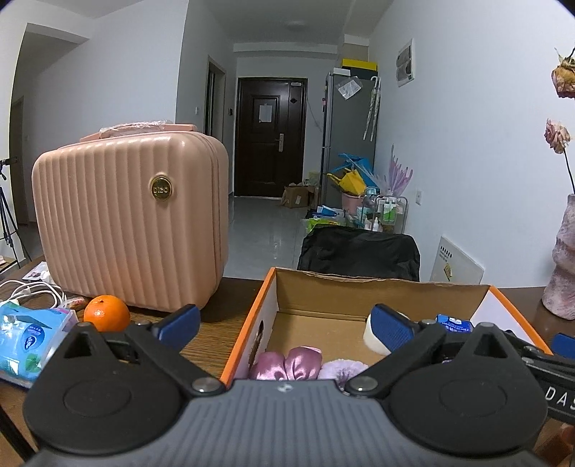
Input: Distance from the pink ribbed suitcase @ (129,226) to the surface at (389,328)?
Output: 11.5 in
